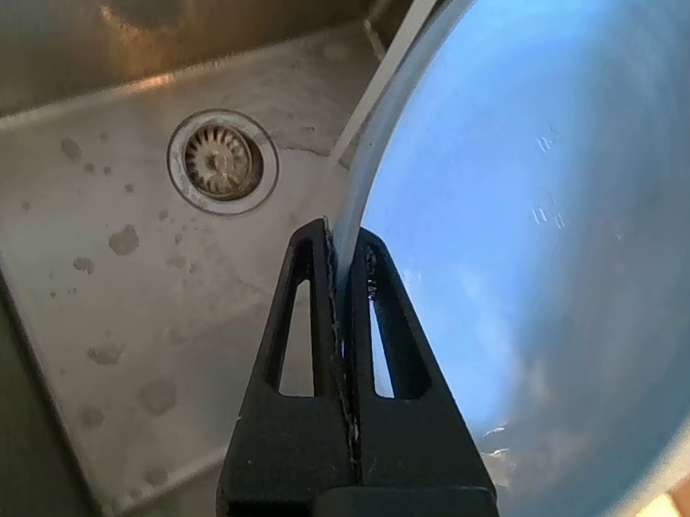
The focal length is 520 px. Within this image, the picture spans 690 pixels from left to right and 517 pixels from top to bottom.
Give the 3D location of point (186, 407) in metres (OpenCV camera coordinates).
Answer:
(-0.149, 0.140, 0.481)

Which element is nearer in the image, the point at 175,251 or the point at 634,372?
the point at 634,372

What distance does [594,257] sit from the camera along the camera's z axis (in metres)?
0.211

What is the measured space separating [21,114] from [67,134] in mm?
46

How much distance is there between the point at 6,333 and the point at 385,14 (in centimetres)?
52.6

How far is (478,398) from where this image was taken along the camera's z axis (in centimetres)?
19.1

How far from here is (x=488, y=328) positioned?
19.1cm

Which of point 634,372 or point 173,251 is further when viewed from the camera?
point 173,251

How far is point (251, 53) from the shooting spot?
1.970ft

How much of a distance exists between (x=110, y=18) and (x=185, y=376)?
1.072 ft

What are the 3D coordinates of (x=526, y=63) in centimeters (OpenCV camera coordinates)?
(5.3, -5.8, 16.5)

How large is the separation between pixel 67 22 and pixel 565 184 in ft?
1.330

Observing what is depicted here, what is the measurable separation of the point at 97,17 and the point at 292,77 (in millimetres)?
245

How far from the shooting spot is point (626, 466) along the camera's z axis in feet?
0.673

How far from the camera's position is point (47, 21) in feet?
1.291

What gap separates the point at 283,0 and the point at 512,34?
1.483ft

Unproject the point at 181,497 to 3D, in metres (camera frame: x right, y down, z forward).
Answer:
(-0.147, 0.215, 0.457)

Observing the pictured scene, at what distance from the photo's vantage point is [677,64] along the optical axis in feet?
0.630

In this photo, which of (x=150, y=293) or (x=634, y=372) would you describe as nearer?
(x=634, y=372)

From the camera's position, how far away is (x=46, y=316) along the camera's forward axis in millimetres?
451

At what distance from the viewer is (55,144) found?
1.609 ft
